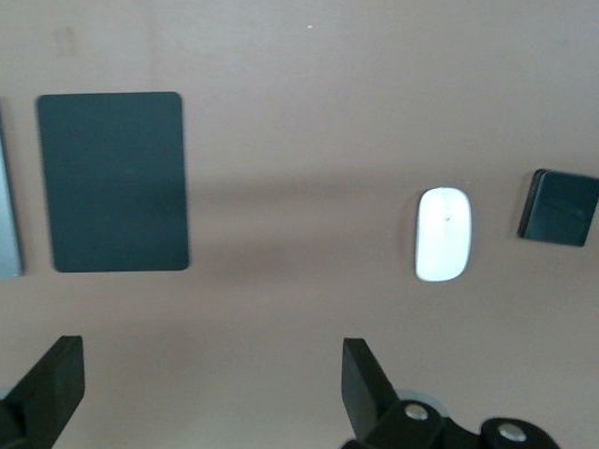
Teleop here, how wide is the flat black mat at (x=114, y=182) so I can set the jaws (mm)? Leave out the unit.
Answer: 160
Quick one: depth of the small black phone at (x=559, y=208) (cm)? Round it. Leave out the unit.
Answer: 50
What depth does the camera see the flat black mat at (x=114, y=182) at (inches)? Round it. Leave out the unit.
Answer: 20
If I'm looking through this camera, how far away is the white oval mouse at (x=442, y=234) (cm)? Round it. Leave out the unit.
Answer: 50
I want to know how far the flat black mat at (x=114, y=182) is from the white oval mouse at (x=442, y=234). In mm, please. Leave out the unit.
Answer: 378
